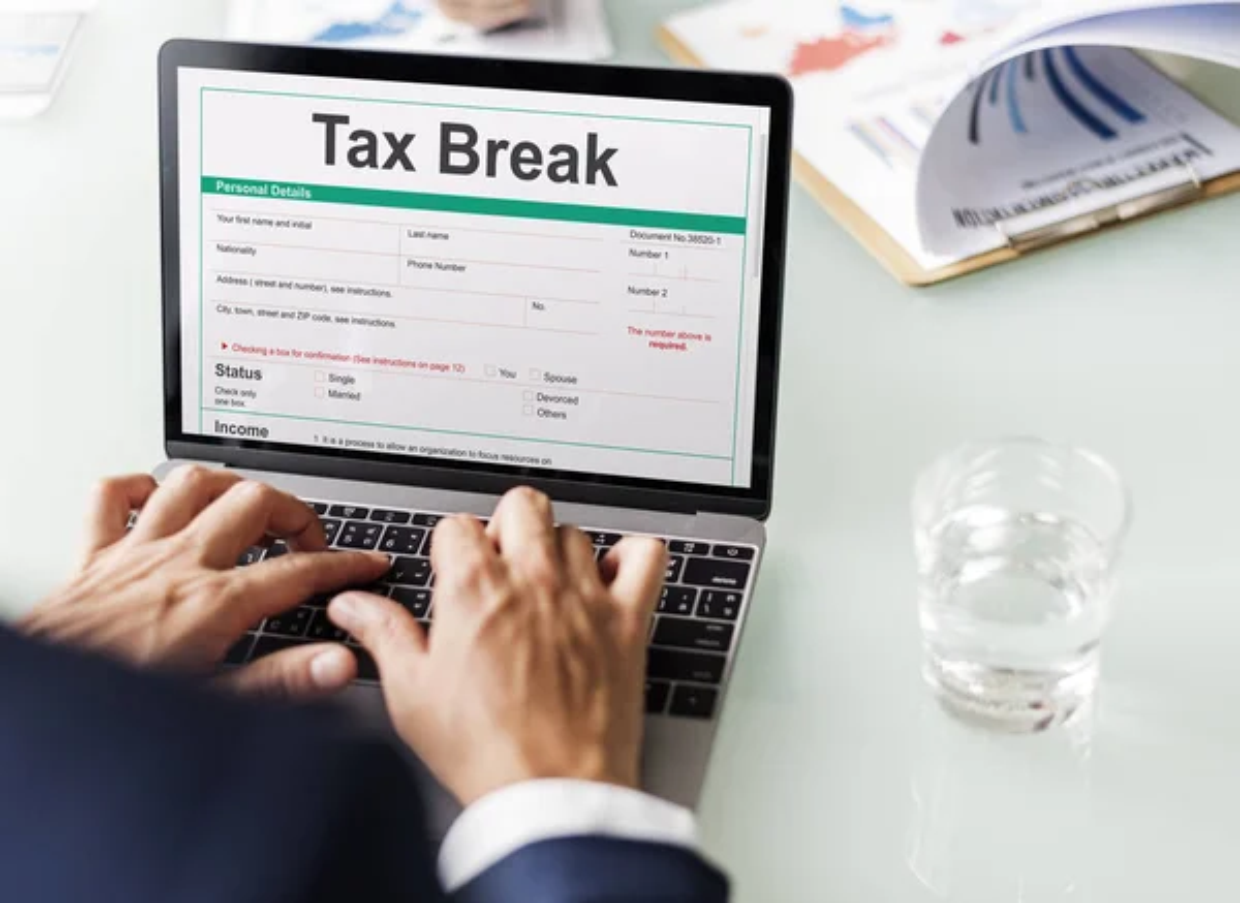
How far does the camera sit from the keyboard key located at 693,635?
Maybe 113.9 centimeters.
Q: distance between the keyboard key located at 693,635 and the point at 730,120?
roughly 20.8 centimeters
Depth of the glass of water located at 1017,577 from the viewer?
Depth: 116.4 centimeters.
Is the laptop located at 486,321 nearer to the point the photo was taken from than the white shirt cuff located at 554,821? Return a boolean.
false
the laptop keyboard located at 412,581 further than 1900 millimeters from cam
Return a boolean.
false
